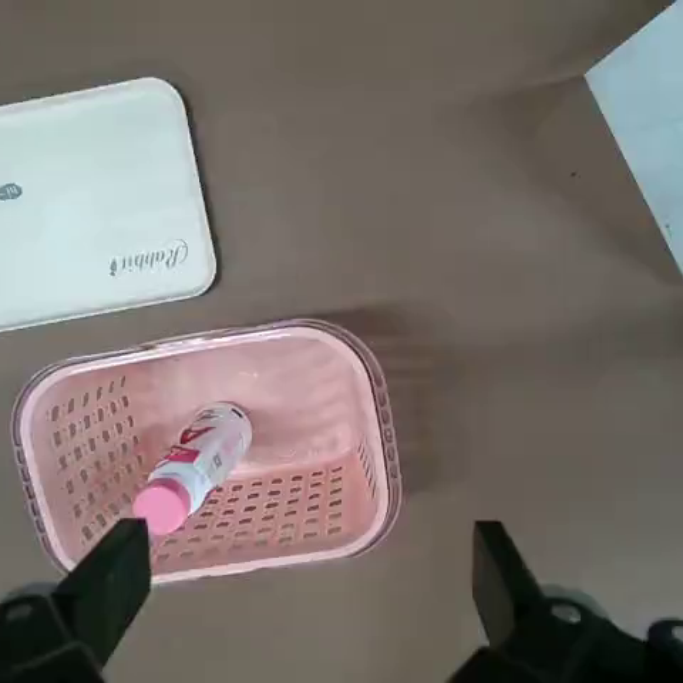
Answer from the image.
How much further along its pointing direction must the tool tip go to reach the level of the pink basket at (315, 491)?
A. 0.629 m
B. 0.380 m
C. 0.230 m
B
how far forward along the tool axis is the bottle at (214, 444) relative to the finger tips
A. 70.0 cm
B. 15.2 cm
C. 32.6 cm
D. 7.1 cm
C
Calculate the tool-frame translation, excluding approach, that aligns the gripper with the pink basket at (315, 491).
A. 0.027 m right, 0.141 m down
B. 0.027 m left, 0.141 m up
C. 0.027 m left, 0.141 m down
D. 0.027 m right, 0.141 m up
C
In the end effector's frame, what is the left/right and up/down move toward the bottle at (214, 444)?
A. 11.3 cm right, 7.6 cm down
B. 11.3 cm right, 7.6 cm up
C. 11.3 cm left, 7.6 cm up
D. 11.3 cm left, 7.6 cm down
D
